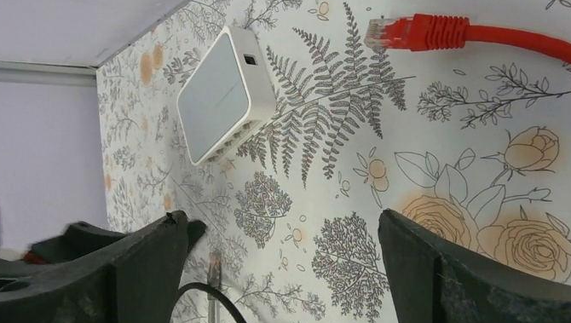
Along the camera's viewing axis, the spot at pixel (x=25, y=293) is 2.6 inches out.
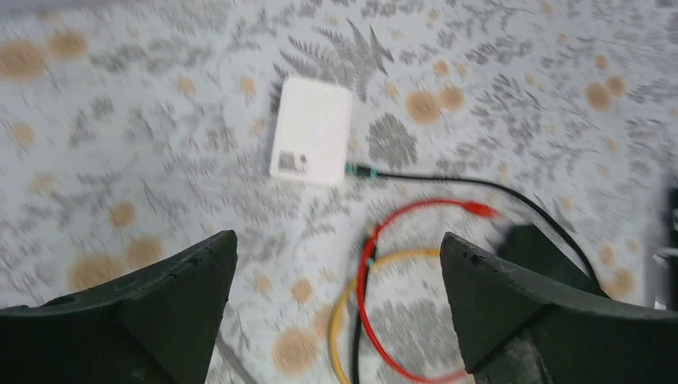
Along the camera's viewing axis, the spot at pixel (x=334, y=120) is 13.3 inches out.
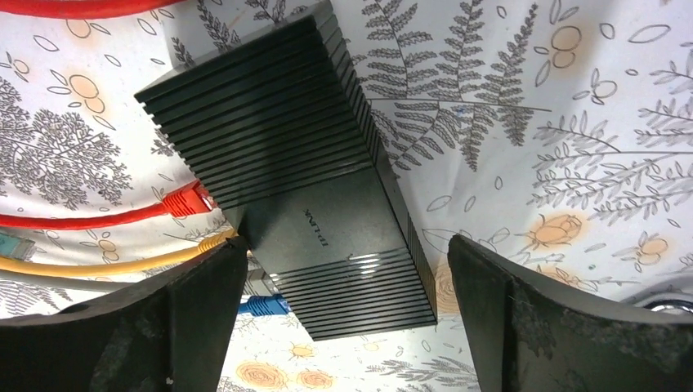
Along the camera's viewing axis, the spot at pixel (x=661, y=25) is 4.3 inches out.
